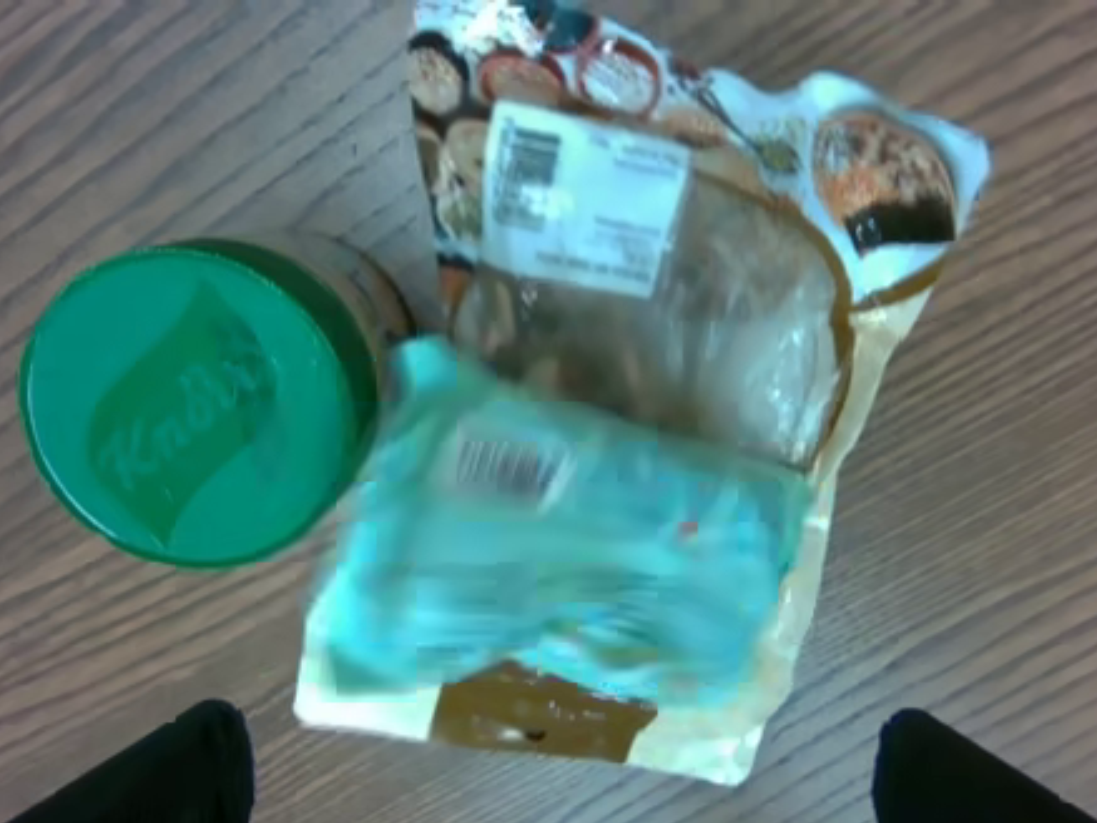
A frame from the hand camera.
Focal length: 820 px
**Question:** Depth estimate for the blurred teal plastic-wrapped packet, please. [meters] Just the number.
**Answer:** 0.19

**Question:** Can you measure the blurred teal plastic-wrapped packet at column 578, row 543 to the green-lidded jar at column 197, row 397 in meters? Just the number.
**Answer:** 0.09

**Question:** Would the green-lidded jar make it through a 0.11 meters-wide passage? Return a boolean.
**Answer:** True

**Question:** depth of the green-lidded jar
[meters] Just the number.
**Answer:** 0.16

